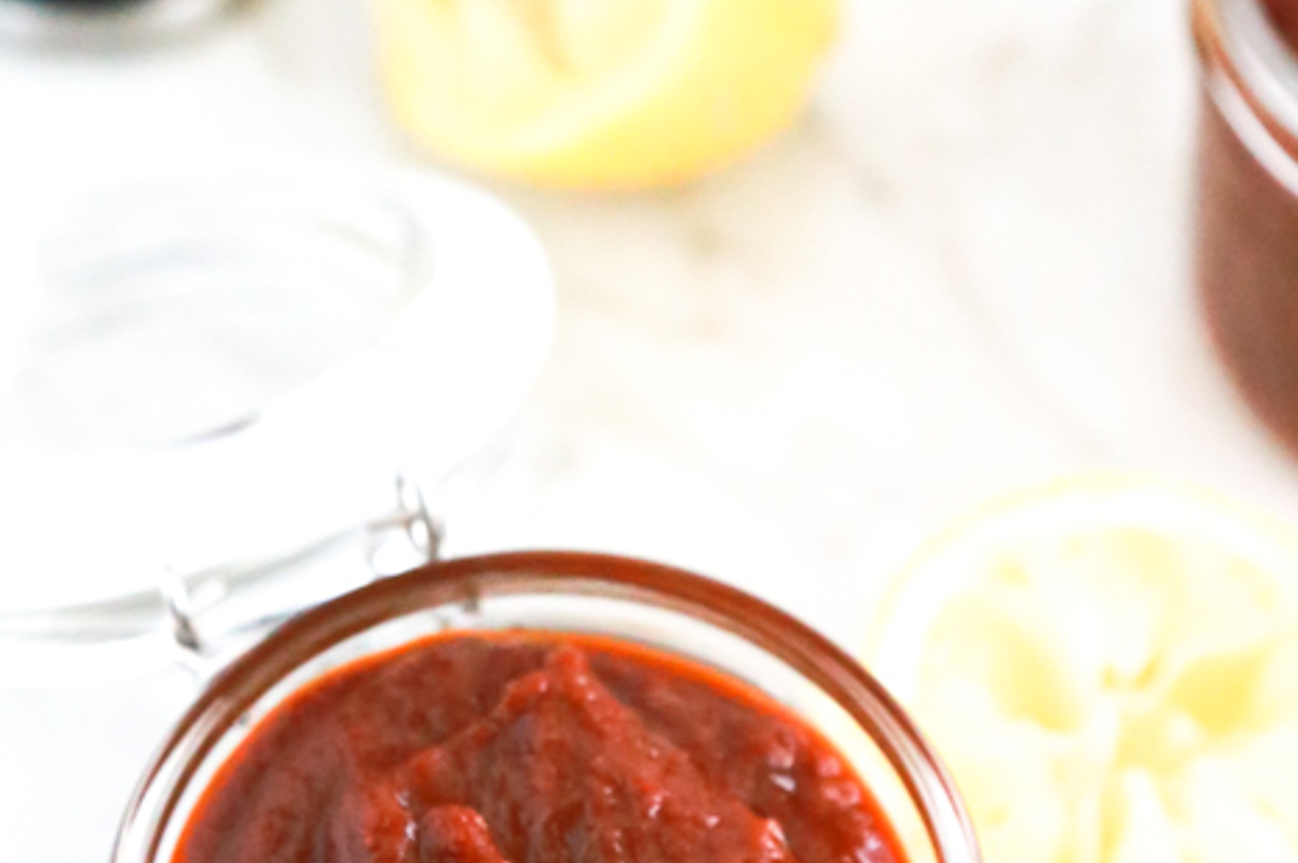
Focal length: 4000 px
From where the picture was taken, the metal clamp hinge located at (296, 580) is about 44.7 centimeters away.
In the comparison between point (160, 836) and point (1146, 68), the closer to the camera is point (160, 836).
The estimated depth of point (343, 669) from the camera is 42.8 centimeters.
